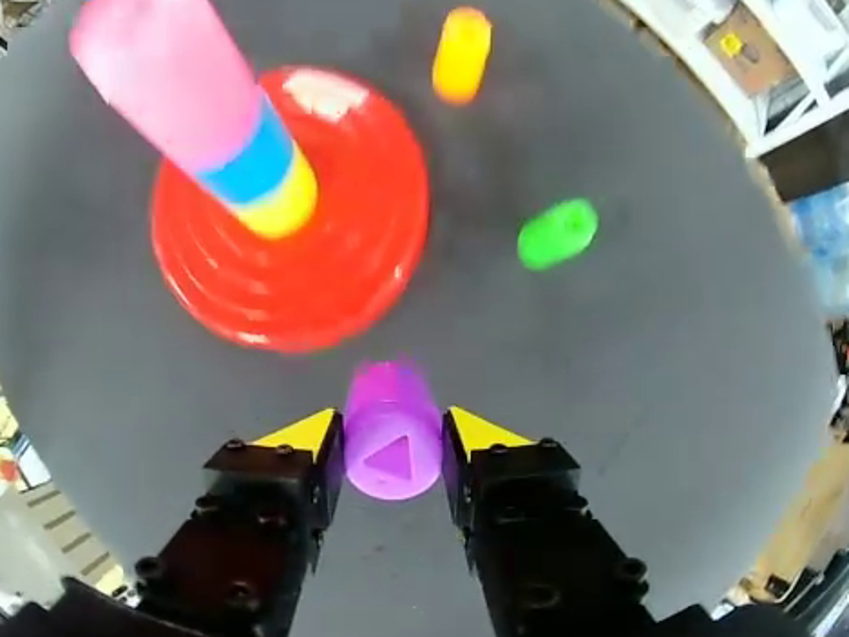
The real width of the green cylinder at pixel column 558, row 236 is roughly 2.9 cm.
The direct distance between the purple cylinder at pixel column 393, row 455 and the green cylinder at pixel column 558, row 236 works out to 14.0 cm.
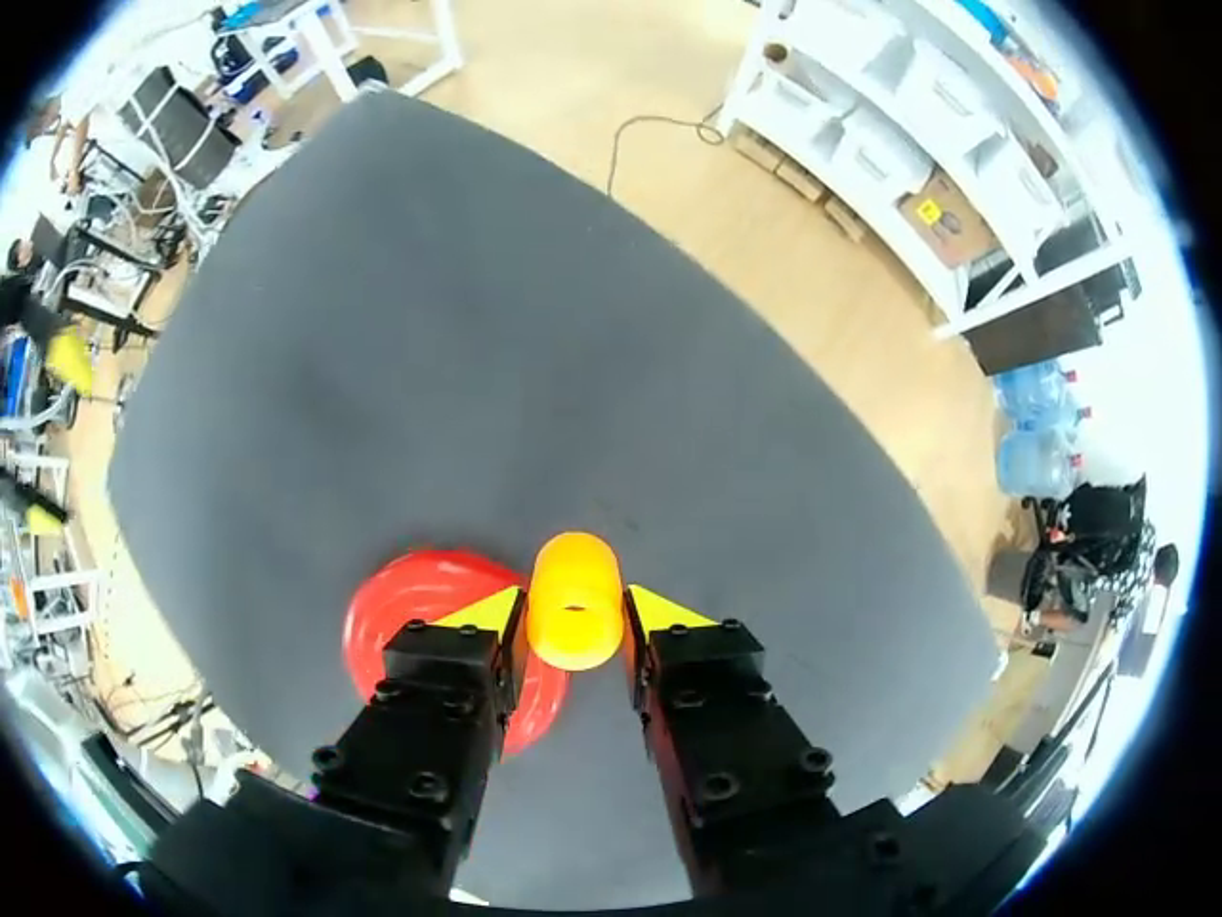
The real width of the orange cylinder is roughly 2.6 cm.
